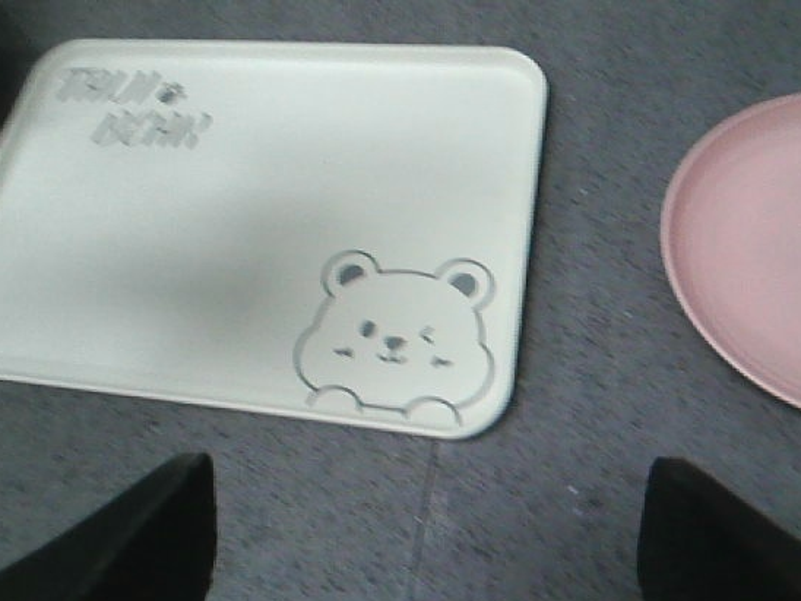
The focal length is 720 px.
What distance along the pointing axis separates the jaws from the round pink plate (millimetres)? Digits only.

297

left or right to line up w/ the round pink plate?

right

